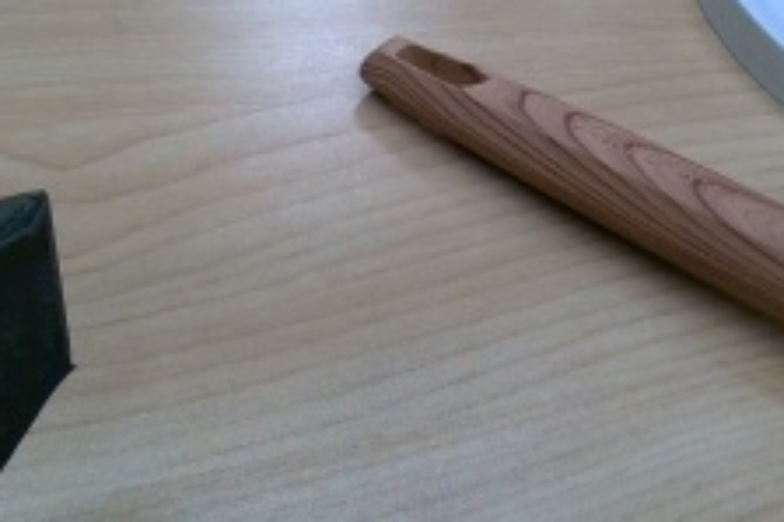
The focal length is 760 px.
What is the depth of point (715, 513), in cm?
12.3
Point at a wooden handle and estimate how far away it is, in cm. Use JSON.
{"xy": [684, 211], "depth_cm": 14.7}
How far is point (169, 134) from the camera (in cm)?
16.9
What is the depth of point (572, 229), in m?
0.163
